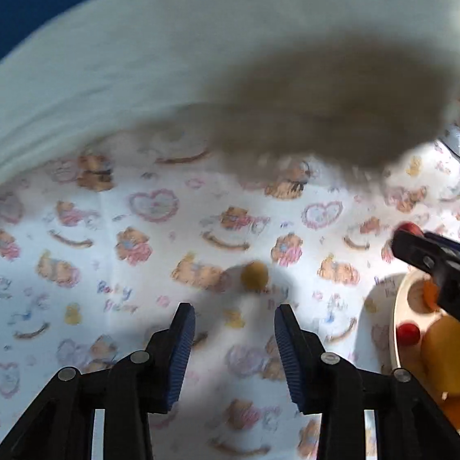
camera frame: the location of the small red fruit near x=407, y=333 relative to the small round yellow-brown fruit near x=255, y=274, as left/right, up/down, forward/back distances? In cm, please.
Right by 13.6 cm, then down by 5.3 cm, then back by 4.0 cm

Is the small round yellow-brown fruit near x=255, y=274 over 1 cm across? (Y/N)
Y

